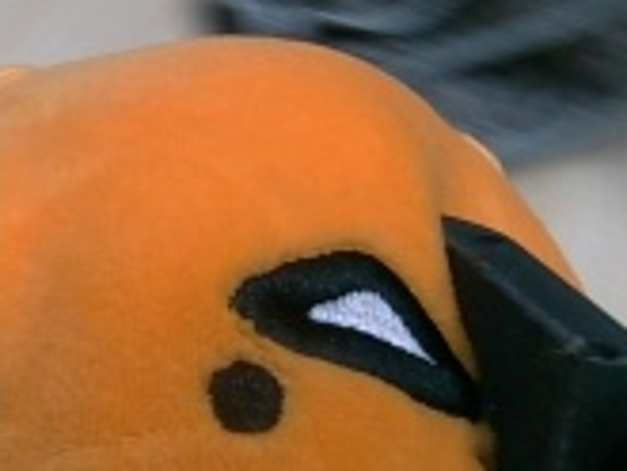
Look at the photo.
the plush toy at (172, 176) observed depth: 3.4 inches
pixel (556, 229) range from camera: 9.9 inches
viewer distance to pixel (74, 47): 11.4 inches
